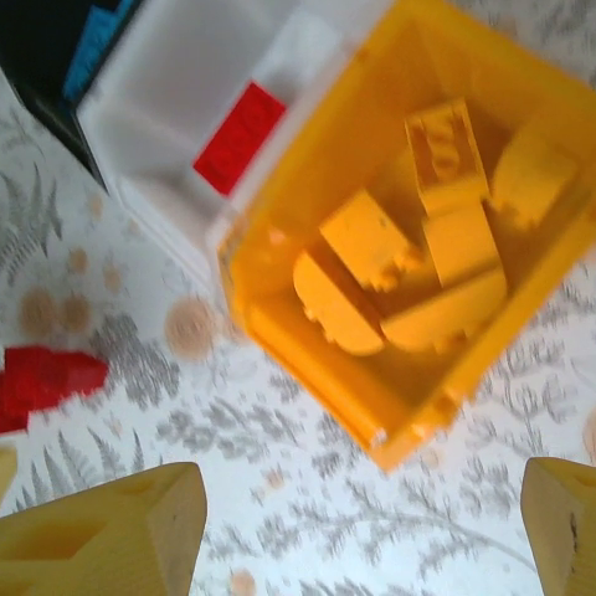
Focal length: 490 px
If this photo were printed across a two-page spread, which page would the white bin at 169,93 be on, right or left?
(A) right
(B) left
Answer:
B
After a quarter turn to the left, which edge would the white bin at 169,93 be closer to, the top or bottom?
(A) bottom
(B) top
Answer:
A
